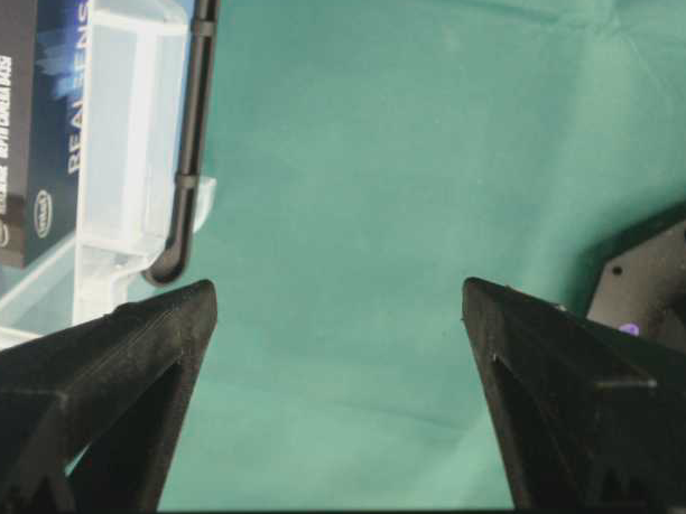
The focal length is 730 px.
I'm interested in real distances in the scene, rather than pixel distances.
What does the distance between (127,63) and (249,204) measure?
0.19m

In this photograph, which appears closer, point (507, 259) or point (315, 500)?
point (507, 259)

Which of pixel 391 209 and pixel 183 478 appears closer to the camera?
pixel 391 209

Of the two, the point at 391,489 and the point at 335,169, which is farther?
the point at 391,489

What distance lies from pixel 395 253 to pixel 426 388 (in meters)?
0.09

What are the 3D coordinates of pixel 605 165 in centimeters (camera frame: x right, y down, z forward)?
(13.8, -4.8, 38.5)

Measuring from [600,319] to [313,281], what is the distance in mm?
160

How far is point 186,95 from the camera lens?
281 millimetres

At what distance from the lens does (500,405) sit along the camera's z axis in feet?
0.45

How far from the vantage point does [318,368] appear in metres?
0.44

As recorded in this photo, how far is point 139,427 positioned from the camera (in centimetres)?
12.7

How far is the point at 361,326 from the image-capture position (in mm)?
427

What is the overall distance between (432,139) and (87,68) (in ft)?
0.69

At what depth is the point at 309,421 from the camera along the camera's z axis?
0.45 meters

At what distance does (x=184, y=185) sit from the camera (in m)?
0.29

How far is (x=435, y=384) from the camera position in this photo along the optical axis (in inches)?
17.21

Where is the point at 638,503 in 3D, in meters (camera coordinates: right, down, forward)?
(0.034, 0.028, 0.083)

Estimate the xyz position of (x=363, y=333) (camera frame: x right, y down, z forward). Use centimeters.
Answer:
(1.2, 4.5, 42.8)

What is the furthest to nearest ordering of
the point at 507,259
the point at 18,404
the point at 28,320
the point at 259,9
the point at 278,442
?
the point at 278,442 → the point at 507,259 → the point at 259,9 → the point at 28,320 → the point at 18,404

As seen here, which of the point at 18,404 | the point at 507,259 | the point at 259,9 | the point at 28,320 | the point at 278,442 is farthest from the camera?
the point at 278,442

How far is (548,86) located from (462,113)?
0.148 ft

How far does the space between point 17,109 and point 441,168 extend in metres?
0.21

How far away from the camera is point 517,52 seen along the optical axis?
0.37 meters
